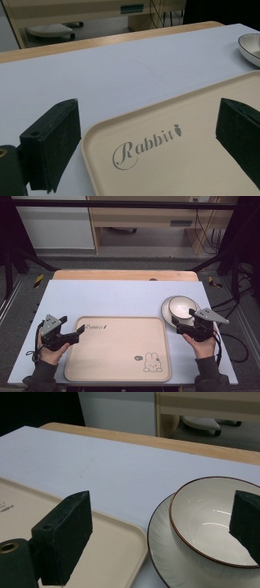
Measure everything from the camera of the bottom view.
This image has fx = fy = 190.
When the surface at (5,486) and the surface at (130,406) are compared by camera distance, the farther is the surface at (130,406).
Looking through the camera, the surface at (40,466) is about 16.8 inches away.
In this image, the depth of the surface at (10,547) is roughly 2.5 inches.
